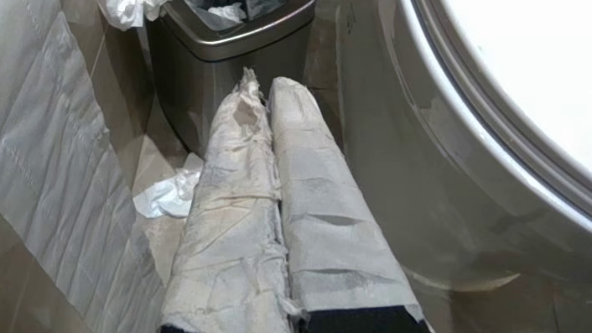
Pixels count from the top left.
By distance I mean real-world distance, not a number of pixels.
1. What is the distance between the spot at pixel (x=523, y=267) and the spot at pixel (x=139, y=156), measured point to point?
564 mm
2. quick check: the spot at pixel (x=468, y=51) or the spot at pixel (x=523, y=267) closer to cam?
the spot at pixel (x=468, y=51)
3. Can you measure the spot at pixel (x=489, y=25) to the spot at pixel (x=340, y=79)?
498 mm
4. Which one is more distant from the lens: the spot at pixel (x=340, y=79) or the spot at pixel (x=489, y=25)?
the spot at pixel (x=340, y=79)
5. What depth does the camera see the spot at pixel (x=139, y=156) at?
853 mm
